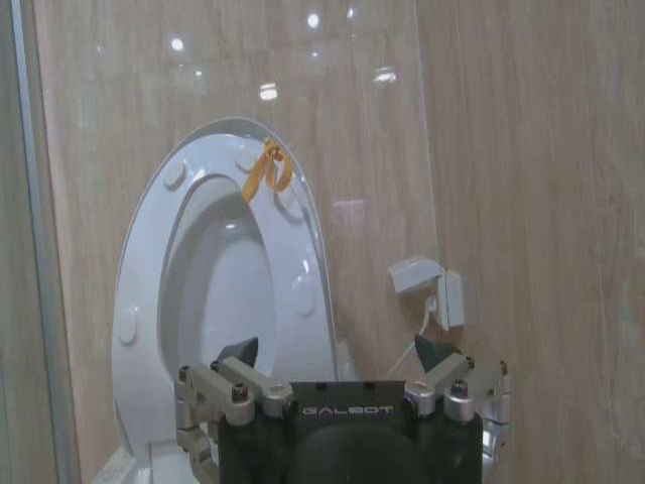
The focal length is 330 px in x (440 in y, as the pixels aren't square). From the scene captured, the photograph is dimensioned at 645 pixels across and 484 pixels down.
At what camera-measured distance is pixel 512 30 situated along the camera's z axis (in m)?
0.495

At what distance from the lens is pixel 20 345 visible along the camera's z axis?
833mm

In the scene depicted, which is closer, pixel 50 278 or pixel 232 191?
pixel 232 191

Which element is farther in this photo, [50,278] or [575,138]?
[50,278]

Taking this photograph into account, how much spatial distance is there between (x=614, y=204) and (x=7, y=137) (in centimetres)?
126.6

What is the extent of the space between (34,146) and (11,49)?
193 millimetres

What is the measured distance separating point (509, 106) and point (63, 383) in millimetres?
1181

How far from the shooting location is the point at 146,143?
91.7 cm

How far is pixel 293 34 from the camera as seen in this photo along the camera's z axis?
911 mm

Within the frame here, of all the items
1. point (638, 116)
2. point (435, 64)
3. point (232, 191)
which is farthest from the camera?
point (435, 64)

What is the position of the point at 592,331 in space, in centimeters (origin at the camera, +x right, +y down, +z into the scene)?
(32.3, 7.6, 38.7)

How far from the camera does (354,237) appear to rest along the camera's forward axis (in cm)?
88.4

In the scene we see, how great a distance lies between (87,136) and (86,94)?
3.54 inches

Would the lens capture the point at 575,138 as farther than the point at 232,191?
No

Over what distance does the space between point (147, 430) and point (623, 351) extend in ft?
2.144

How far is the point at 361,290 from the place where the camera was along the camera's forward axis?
34.47 inches

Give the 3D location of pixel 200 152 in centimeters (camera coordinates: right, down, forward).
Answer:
(-22.8, -12.9, 59.0)

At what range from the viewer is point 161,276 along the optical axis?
0.556 m

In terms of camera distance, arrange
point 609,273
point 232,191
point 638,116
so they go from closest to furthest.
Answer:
point 638,116, point 609,273, point 232,191

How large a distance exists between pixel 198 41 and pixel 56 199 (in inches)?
20.88

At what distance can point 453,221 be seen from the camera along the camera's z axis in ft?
2.676

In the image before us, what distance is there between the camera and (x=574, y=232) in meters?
0.401

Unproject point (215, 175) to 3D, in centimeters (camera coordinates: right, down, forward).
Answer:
(-19.9, -9.7, 58.6)
